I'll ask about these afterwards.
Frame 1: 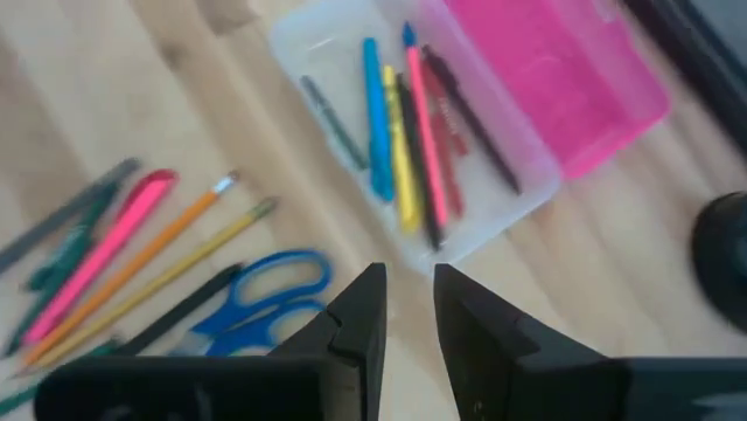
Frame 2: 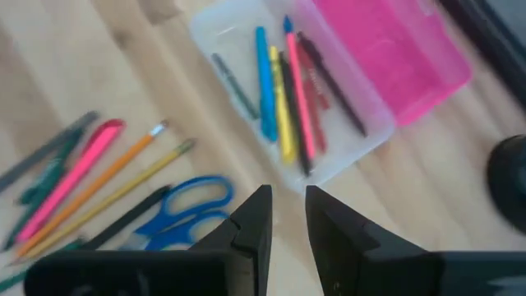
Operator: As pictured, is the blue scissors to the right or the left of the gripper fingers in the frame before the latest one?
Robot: left
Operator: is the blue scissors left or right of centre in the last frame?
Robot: left
